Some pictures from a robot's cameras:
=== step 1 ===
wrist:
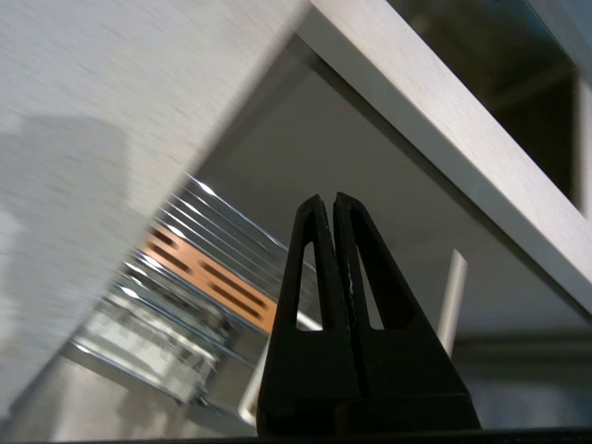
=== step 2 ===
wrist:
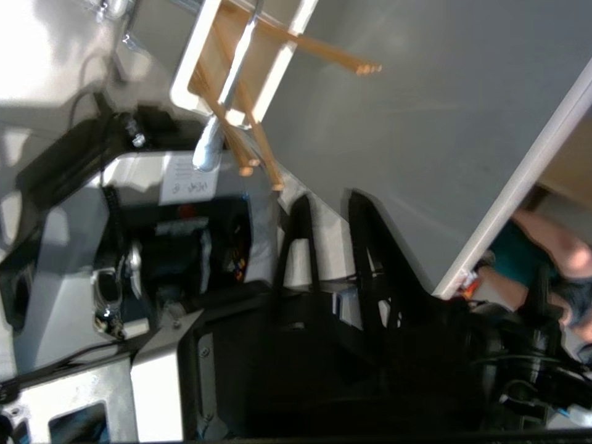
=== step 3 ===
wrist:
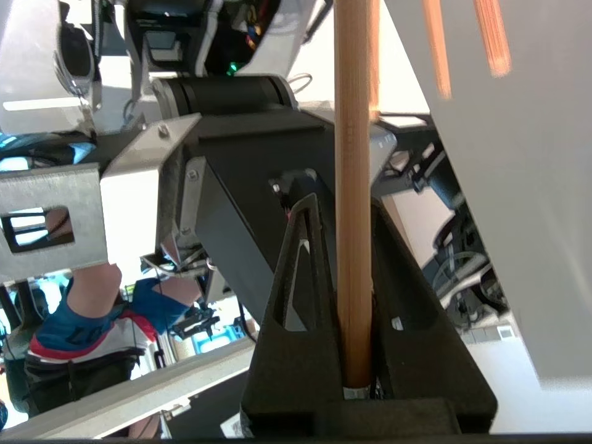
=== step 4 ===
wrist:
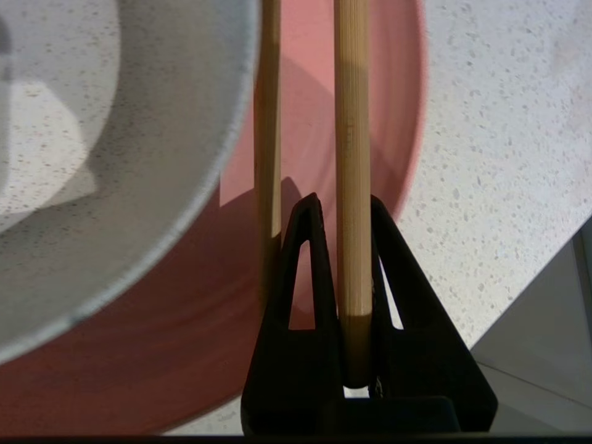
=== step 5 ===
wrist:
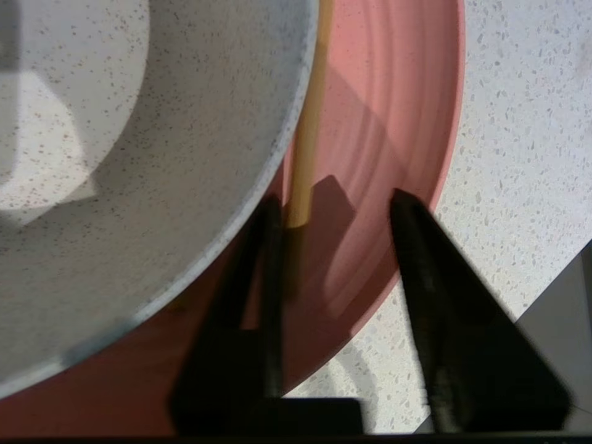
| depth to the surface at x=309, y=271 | 129 millimetres |
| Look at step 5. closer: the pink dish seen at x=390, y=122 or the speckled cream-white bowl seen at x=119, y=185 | the speckled cream-white bowl |
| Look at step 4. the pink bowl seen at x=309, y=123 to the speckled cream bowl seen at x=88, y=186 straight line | 75 millimetres |
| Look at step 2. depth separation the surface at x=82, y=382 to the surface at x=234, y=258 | 502 millimetres |
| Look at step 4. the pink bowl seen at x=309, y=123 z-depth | 143 millimetres |
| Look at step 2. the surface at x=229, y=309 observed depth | 533 millimetres |
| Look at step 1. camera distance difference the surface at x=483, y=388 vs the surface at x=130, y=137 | 619 millimetres |
